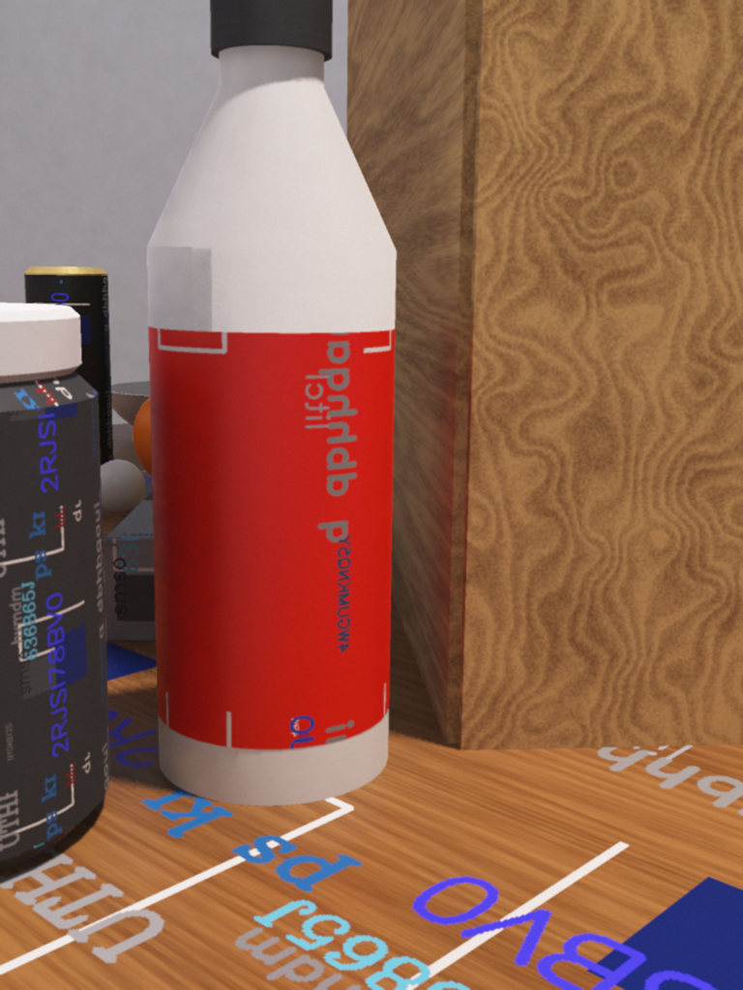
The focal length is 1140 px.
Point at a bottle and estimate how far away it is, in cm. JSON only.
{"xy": [272, 432], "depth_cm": 27.0}
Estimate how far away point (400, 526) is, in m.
0.448
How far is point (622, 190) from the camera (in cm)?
29.7
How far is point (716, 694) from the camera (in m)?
0.326
